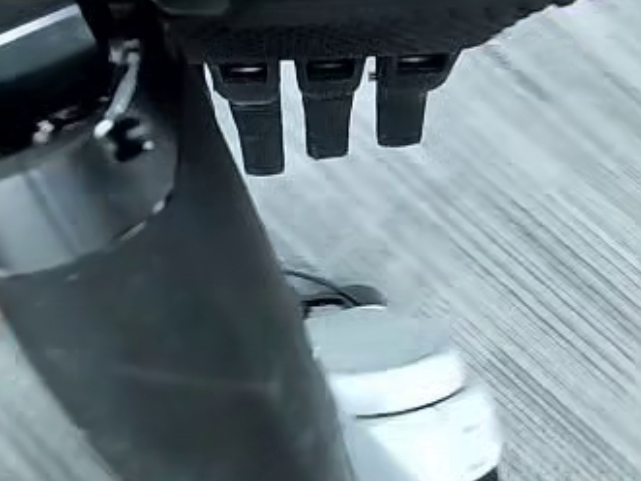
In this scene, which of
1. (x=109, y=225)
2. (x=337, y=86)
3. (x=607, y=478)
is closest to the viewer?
(x=109, y=225)

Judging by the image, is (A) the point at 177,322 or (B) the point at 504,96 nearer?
(A) the point at 177,322

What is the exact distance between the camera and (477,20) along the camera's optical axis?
2.65 inches

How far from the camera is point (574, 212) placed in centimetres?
59.0

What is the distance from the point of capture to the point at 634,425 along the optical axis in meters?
0.586

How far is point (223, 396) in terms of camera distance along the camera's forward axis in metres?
0.079

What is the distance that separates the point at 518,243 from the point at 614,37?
8.60 inches

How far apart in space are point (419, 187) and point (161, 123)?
1.783 ft

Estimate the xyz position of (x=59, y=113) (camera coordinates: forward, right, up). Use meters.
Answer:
(0.060, -0.028, 0.014)

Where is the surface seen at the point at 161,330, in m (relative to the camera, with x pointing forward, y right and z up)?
(0.068, -0.019, -0.011)

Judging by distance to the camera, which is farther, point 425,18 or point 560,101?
point 560,101

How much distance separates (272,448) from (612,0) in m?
0.627

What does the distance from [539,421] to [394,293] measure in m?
0.179

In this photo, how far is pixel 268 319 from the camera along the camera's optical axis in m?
0.080

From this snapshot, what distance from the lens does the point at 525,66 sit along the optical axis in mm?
591

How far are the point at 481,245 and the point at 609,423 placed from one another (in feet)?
0.656

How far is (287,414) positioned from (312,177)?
0.506 meters

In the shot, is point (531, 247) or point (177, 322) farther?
point (531, 247)

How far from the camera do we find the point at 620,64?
1.931ft

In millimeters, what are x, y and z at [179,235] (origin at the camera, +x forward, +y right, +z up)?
(64, -16, 1)

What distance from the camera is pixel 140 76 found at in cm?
5.8

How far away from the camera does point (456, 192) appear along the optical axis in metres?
0.590

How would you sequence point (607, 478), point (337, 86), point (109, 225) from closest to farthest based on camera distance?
1. point (109, 225)
2. point (337, 86)
3. point (607, 478)
